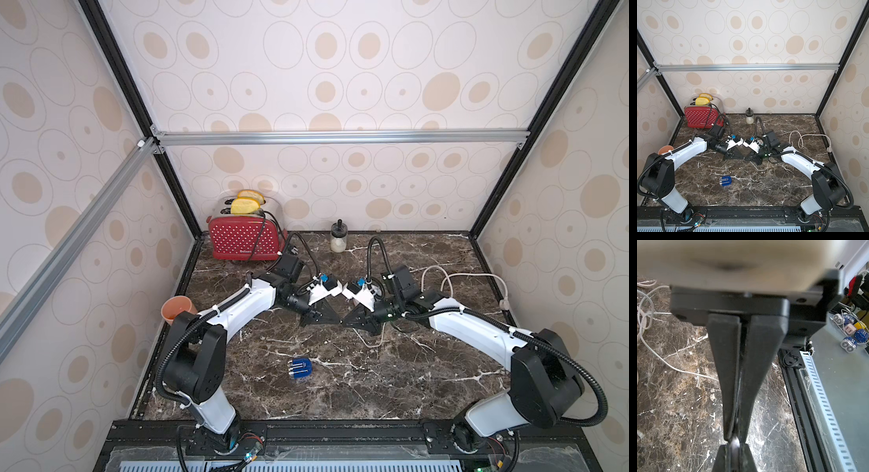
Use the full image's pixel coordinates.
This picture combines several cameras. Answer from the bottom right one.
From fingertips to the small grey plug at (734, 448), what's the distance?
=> 4 mm.
